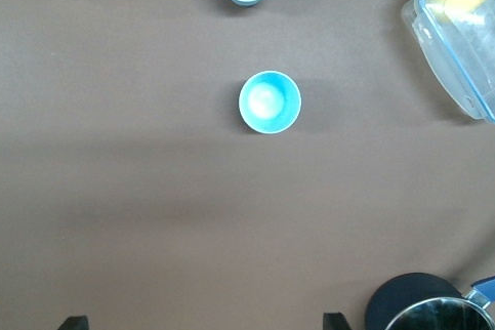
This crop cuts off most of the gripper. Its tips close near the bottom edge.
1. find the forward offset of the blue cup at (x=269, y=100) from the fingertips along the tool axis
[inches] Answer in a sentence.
Moving straight along its axis, the tool tip reaches the level of the blue cup at (x=269, y=100) after 16.2 inches.
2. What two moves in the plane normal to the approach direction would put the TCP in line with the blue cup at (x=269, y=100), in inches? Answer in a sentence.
Aligning the claw with the blue cup at (x=269, y=100) in the tool frame takes 2.5 inches to the right and 4.6 inches up.
